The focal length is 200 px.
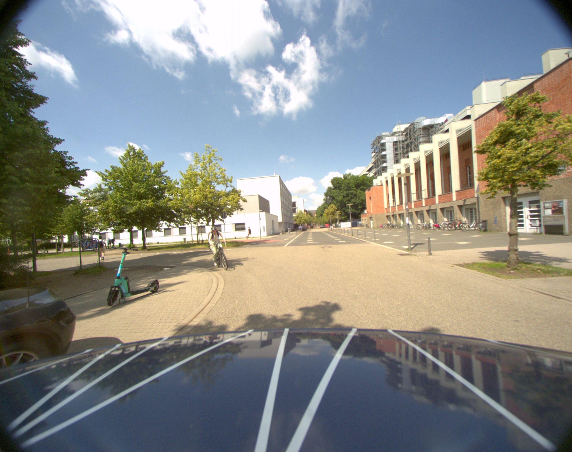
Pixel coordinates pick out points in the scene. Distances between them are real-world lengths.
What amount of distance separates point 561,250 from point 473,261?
3.71 metres

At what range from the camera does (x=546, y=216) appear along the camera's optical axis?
1113cm

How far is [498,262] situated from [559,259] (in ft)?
5.59

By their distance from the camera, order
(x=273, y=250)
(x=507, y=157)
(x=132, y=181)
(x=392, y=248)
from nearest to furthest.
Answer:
1. (x=507, y=157)
2. (x=392, y=248)
3. (x=273, y=250)
4. (x=132, y=181)

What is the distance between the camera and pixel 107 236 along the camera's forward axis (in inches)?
1610

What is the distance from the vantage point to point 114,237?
33.0 meters

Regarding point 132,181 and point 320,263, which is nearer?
point 320,263

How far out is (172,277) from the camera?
24.6 feet

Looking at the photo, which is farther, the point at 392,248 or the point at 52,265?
the point at 52,265

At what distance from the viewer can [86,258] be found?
677 inches

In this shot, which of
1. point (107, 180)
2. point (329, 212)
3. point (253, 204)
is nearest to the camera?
point (107, 180)

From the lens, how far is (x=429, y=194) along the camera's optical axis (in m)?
30.4

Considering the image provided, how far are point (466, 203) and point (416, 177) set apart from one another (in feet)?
50.9

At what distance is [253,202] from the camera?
3924 cm

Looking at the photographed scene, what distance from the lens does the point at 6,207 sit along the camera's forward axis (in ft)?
18.9

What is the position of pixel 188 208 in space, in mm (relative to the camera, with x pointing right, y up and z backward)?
(-7955, 1557, -16181)

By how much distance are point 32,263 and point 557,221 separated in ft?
76.4

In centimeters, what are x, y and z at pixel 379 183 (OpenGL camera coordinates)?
(2048, 1003, -4479)

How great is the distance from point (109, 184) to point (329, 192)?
6902 centimetres

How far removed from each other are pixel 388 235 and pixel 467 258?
13080mm

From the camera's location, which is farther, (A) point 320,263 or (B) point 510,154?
(A) point 320,263

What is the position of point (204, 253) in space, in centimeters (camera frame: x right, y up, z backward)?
(-611, -184, -1485)

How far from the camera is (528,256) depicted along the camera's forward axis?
7.12 m
